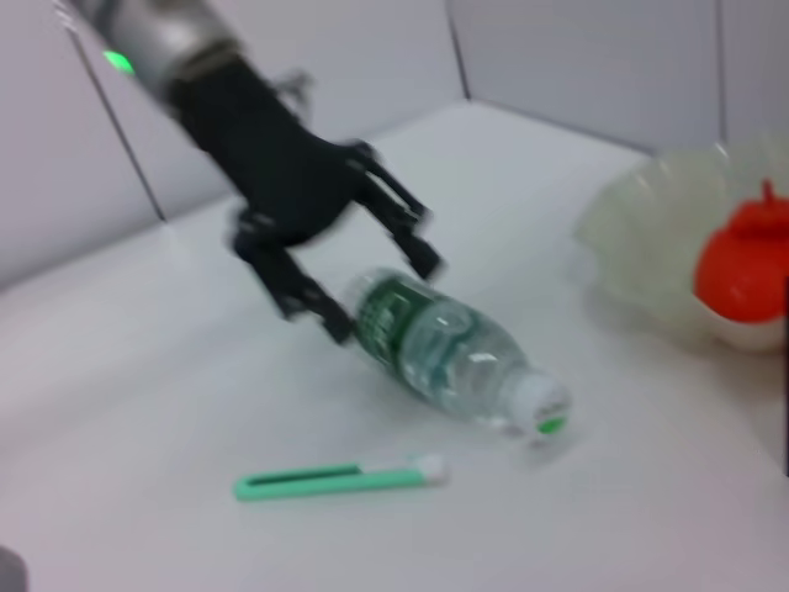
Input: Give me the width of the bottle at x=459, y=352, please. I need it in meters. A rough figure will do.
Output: Maybe 0.06 meters.
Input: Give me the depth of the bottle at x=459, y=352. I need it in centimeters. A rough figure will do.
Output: Around 42 centimeters.
